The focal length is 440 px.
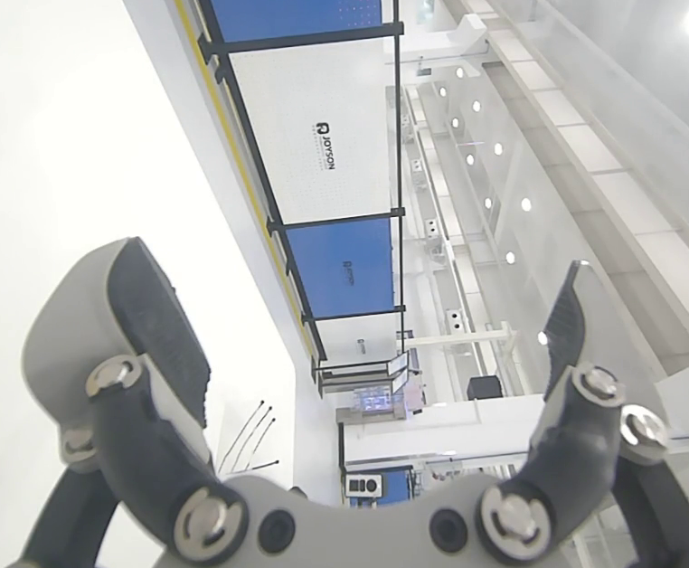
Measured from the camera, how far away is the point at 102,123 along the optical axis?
0.338 metres

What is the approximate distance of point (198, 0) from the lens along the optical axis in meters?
1.946

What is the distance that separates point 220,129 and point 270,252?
934 mm

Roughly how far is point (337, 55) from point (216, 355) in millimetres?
1854

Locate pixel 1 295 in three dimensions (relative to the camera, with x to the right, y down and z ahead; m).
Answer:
(-0.197, 0.006, 0.242)

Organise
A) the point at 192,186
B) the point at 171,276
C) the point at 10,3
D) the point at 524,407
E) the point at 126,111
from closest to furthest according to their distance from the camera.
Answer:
the point at 10,3 < the point at 126,111 < the point at 171,276 < the point at 192,186 < the point at 524,407

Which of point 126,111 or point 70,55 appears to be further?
point 126,111

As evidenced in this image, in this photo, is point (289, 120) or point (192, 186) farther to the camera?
point (289, 120)

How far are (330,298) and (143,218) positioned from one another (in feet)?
9.678

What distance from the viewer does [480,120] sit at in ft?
18.795

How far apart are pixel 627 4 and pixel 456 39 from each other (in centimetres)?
211.3

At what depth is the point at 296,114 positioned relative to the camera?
2.168m

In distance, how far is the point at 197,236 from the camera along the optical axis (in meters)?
0.520

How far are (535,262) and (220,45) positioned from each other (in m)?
4.172

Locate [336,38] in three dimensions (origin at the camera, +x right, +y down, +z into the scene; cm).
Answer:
(-3.8, -121.7, 191.8)

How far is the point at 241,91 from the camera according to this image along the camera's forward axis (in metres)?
2.094

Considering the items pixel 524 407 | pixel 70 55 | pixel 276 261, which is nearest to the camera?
pixel 70 55

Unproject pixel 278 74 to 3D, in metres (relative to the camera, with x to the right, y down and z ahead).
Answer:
(-0.342, -1.078, 2.023)

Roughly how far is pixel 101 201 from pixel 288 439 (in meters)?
0.688

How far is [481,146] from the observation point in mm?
5732

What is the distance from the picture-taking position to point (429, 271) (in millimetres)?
5693

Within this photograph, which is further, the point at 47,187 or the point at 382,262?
the point at 382,262

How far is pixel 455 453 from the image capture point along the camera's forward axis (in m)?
3.842
